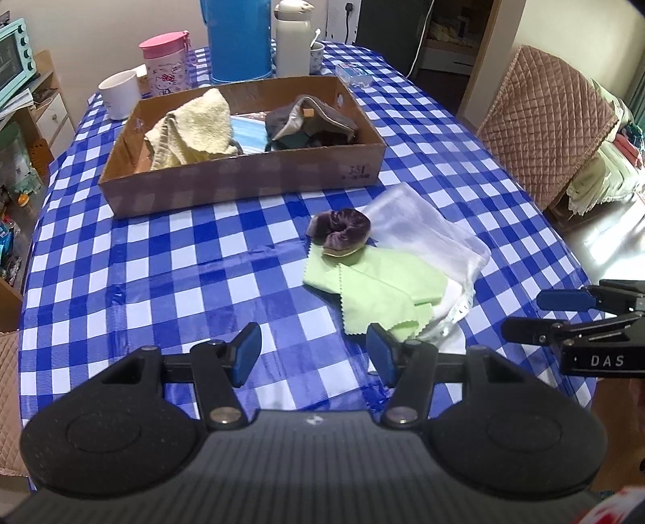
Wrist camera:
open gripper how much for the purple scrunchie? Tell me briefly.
Something like 5.3 centimetres.
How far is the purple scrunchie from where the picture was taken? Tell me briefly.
That's 29.0 centimetres.
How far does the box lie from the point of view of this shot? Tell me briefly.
It's 29.1 centimetres away.
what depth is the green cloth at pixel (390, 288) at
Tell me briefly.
It's 25.0 centimetres away.
